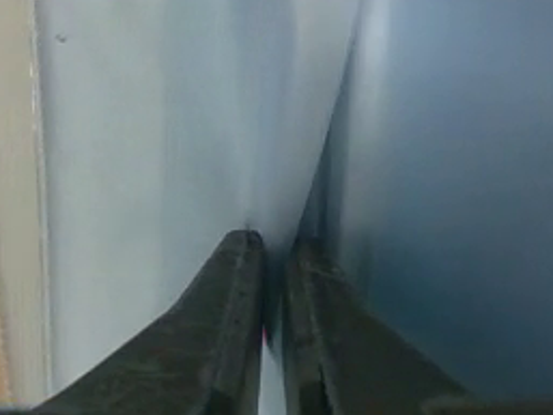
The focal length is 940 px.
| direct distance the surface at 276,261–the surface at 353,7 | 0.04 metres |
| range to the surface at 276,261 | 0.14 metres |
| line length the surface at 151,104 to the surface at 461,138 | 0.05 metres |
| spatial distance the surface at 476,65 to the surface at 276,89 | 0.03 metres |
